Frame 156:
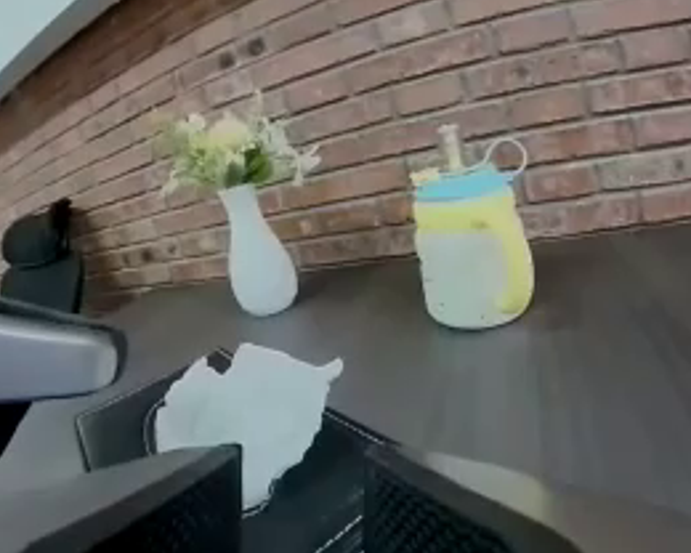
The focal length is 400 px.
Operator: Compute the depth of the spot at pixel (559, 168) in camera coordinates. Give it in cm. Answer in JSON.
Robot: {"answer_cm": 59.1}
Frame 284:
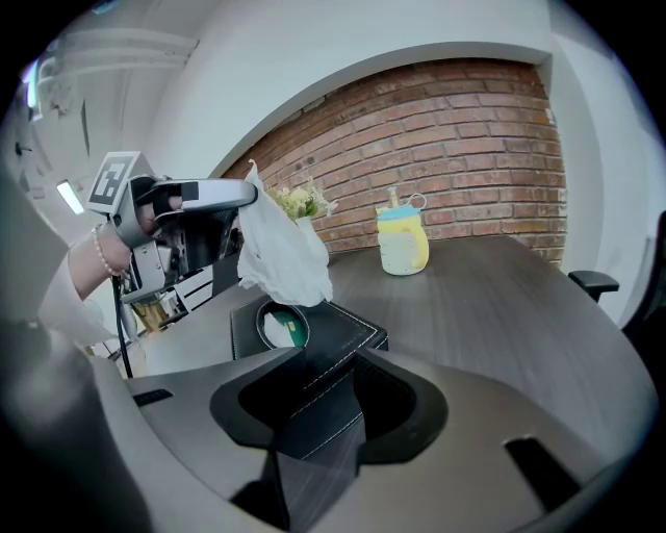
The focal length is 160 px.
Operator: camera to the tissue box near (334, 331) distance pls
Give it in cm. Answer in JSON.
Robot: {"answer_cm": 13.6}
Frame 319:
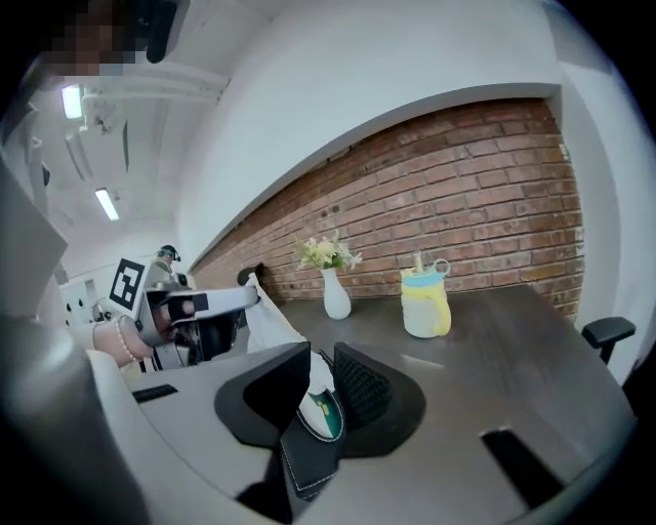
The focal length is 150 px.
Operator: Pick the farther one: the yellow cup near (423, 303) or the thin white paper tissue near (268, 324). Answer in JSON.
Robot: {"answer": "yellow cup"}
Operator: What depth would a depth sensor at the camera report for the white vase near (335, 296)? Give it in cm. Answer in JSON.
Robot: {"answer_cm": 58.1}
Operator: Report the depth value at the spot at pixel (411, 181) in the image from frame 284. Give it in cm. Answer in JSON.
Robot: {"answer_cm": 49.9}
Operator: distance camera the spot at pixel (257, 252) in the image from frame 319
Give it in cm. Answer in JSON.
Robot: {"answer_cm": 114.8}
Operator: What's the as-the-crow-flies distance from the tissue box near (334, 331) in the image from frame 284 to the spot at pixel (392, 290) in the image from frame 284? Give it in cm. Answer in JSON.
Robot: {"answer_cm": 24.2}
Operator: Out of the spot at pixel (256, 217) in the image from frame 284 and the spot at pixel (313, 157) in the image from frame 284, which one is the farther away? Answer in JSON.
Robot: {"answer": "spot at pixel (313, 157) in the image from frame 284"}
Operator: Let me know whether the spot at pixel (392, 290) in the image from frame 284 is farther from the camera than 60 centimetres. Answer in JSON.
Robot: {"answer": false}
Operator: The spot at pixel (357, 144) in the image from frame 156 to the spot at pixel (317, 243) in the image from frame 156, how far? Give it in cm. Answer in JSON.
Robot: {"answer_cm": 20.7}
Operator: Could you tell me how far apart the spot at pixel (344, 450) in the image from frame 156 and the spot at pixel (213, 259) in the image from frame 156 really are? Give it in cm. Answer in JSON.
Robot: {"answer_cm": 77.0}
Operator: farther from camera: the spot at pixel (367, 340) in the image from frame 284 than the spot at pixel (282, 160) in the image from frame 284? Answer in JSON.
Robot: {"answer": false}
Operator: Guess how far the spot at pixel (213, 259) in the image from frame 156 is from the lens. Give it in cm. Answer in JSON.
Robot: {"answer_cm": 87.2}
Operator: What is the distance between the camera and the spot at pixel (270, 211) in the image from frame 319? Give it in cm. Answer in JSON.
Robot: {"answer_cm": 96.3}
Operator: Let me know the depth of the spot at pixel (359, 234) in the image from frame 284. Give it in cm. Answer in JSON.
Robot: {"answer_cm": 67.7}
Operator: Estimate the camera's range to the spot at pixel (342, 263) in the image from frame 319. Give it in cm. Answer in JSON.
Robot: {"answer_cm": 53.1}
